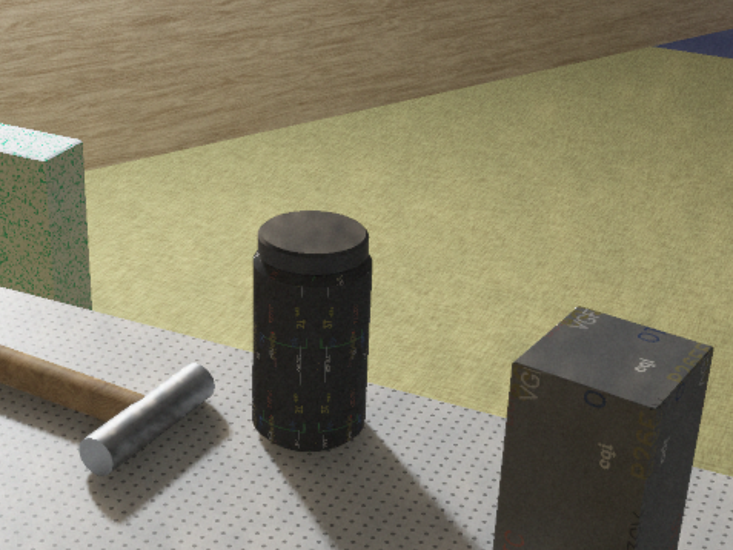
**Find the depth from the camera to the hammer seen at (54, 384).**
Approximately 35.1 inches.

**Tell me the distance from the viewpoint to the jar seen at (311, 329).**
Approximately 32.3 inches.

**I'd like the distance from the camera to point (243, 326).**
Approximately 116.1 inches.

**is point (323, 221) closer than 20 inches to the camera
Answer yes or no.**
No.

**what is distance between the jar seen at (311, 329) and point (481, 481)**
Approximately 5.8 inches.

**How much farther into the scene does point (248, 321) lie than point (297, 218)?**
Approximately 83.5 inches.

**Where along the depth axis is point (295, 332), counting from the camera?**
Approximately 32.4 inches.

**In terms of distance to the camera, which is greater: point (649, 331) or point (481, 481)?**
Point (481, 481).

